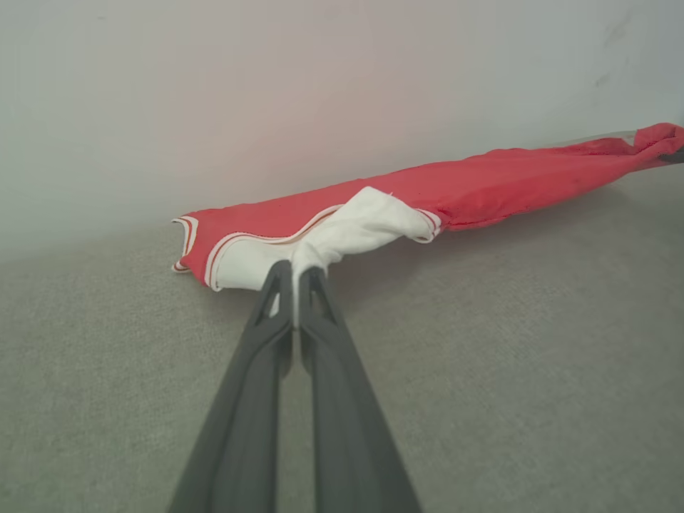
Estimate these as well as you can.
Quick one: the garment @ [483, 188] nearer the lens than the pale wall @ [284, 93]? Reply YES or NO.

YES

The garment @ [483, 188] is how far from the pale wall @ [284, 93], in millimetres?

298 mm

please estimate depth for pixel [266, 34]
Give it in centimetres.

39.0 cm

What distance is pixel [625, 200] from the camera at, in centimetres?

35.9 cm

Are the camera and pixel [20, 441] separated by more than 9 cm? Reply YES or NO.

YES

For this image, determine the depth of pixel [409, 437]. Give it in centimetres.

18.1 cm

